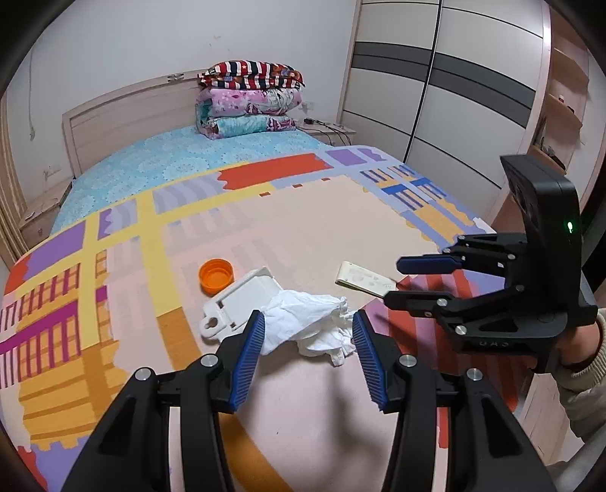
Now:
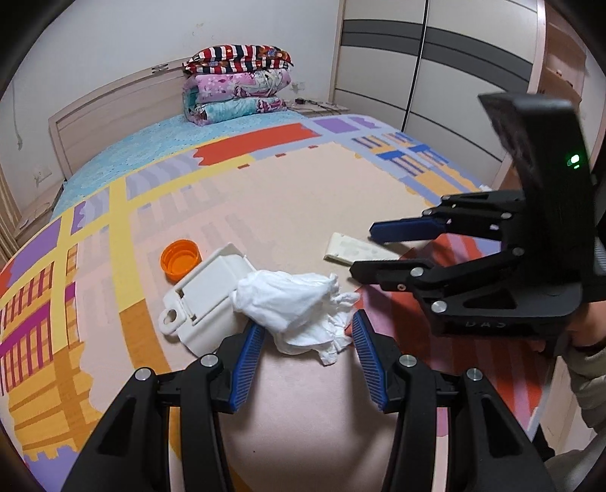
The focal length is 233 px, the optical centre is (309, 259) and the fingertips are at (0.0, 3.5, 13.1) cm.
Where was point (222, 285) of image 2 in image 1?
[257, 300]
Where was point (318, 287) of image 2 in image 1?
[330, 305]
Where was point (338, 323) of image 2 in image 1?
[346, 334]
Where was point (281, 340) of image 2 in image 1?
[302, 345]
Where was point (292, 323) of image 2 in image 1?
[307, 329]
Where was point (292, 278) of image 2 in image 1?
[311, 297]
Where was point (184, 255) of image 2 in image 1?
[218, 272]
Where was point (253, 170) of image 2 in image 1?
[274, 199]
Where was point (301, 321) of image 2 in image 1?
[316, 329]
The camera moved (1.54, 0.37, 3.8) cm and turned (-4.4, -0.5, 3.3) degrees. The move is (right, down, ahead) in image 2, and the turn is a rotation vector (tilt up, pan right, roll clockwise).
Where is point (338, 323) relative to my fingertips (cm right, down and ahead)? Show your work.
In image 1: (346, 334)
Lens distortion: too large to triangulate
Depth by eye ≈ 12.9 cm
Right of the camera ≈ 1.6 cm
Down from the camera ≈ 3.7 cm
Offset = (right, down, depth) - fingertips = (1.6, 3.7, 12.9) - (0.0, 3.5, 13.1) = (1.6, 0.2, -0.2) cm
Between the fingers? yes
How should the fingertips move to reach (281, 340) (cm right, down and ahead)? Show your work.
In image 1: (302, 345)
Lens distortion: too large to triangulate
Depth by eye ≈ 11.2 cm
Right of the camera ≈ -1.4 cm
Down from the camera ≈ 4.1 cm
Offset = (right, down, depth) - fingertips = (-1.4, 4.1, 11.2) - (0.0, 3.5, 13.1) = (-1.4, 0.6, -1.9) cm
Between the fingers? yes
